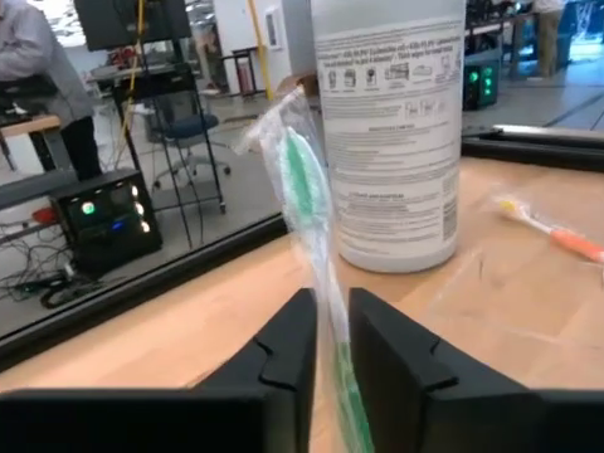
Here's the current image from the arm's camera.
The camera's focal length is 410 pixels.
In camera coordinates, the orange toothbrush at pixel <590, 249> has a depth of 318 mm.
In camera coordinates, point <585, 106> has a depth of 3696 mm.
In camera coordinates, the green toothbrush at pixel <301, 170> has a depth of 114 mm.
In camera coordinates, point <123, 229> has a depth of 2309 mm.
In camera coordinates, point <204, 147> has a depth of 3909 mm.
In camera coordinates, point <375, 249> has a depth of 324 mm.
